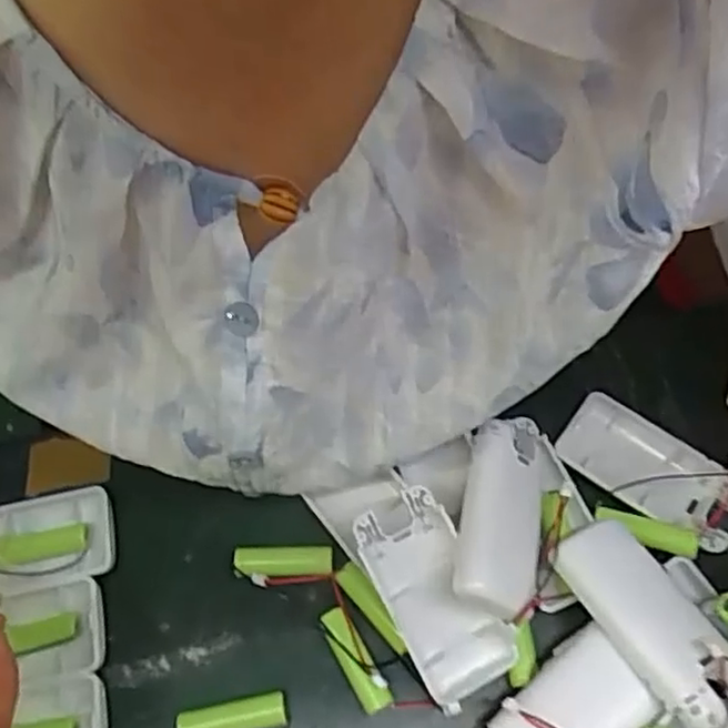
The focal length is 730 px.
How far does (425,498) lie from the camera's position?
346 mm

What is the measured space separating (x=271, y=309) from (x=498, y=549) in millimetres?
161

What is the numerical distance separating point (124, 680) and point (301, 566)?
10.1 cm

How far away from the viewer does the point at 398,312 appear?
0.957 feet

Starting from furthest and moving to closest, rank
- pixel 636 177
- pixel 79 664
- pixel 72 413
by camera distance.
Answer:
pixel 79 664 → pixel 72 413 → pixel 636 177

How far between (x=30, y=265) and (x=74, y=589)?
0.173 metres

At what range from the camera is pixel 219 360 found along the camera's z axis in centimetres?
27.6

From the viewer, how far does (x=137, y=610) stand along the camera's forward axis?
1.218 ft

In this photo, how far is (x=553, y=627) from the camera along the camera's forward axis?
0.363 meters

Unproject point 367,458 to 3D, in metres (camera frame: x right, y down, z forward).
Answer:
(0.002, 0.042, 0.322)

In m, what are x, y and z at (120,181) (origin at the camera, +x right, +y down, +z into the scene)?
(-0.081, -0.060, 0.241)

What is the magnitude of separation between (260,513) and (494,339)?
175mm

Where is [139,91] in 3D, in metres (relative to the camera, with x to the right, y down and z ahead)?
(-0.069, -0.083, 0.223)

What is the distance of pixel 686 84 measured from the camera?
0.618ft

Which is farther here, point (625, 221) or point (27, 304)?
point (27, 304)

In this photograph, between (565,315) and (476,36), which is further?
(565,315)

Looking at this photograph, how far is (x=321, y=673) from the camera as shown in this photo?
0.356 m

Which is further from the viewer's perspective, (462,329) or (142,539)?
(142,539)

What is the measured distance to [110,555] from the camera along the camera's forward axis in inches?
14.80

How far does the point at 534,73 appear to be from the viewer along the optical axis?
0.714 ft

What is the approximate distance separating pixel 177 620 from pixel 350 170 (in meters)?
0.251

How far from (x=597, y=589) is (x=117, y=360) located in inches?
9.29

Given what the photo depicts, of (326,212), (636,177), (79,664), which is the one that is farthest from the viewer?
(79,664)
